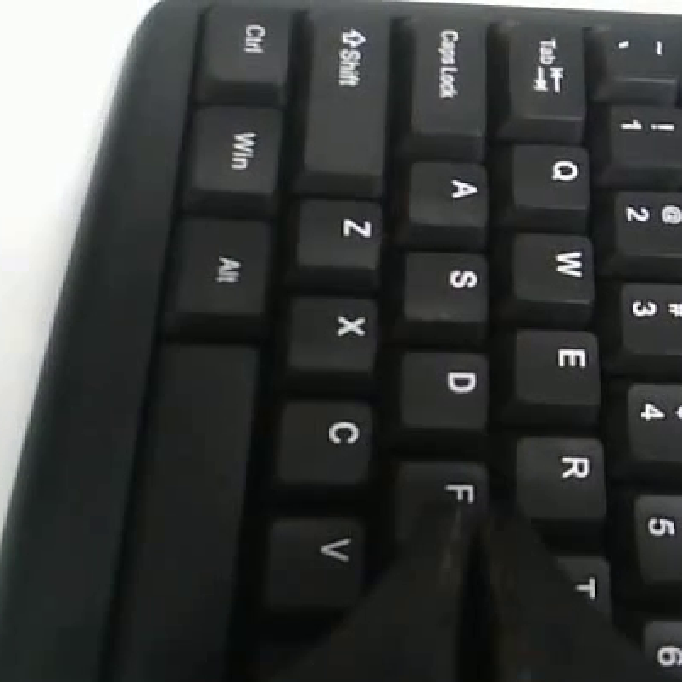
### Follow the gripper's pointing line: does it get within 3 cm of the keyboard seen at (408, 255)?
No

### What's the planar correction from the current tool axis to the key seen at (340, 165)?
Shift it 2.3 cm to the left and 5.6 cm up.

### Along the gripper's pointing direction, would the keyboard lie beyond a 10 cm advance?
No

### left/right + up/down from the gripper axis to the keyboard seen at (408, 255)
The alignment correction needed for the keyboard seen at (408, 255) in the gripper's frame is 1.0 cm to the left and 4.2 cm up.

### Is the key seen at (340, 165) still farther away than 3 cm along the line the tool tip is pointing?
Yes

